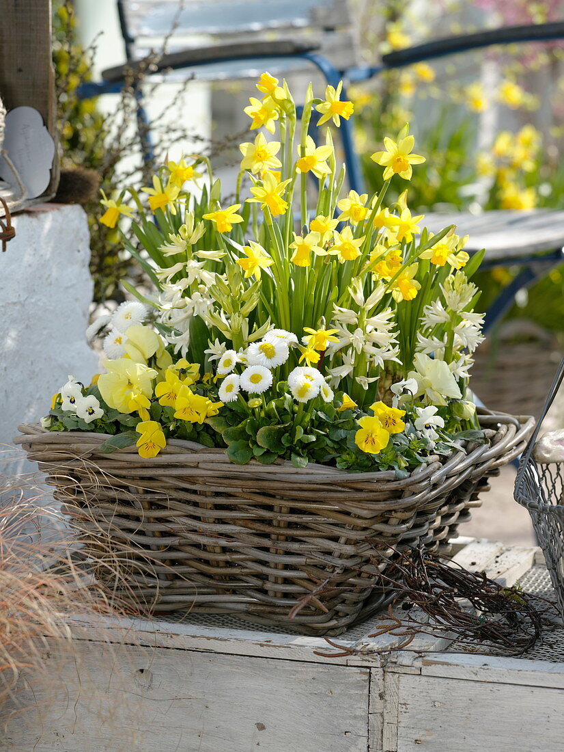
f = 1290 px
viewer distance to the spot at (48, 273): 157.1 cm
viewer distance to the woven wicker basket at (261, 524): 126.7 cm
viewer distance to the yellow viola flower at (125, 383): 131.0 cm
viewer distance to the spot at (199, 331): 134.2 cm
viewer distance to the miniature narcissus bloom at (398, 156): 128.2 cm
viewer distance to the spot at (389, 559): 127.7 cm
